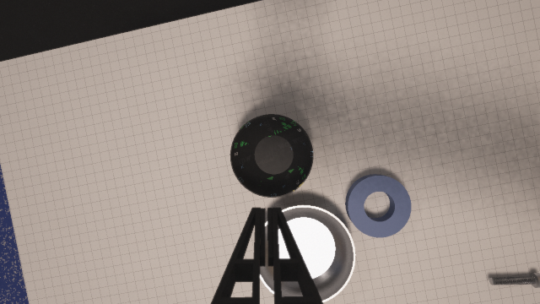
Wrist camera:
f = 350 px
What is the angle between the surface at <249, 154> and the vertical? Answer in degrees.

About 40 deg

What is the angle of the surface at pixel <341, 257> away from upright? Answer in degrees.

About 51 deg

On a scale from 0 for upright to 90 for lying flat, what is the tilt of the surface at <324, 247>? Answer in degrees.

About 90 deg

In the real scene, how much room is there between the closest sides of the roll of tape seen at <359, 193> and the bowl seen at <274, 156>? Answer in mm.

About 53 millimetres

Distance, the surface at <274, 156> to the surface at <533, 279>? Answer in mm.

About 303 millimetres

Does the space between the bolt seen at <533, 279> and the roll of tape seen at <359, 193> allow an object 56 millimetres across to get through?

Yep

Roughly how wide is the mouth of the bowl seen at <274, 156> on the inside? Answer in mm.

About 82 millimetres

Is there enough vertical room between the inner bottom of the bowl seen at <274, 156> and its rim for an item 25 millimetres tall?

Yep

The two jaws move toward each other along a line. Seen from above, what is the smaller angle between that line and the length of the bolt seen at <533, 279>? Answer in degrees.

About 3 deg

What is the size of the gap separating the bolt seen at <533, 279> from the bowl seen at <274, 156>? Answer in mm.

About 228 millimetres

